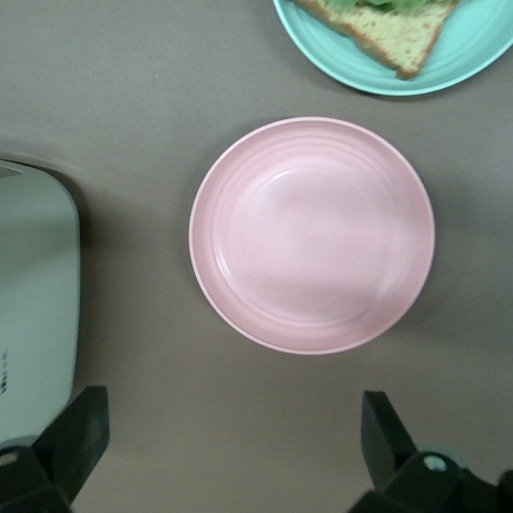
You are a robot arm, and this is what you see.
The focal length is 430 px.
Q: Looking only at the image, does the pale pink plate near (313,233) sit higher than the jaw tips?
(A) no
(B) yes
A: (B) yes
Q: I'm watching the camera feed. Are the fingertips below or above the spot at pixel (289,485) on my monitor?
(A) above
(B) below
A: (A) above
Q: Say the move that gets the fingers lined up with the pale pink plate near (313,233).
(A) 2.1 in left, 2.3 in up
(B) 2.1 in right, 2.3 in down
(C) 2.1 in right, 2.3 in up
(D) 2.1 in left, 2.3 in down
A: (C) 2.1 in right, 2.3 in up
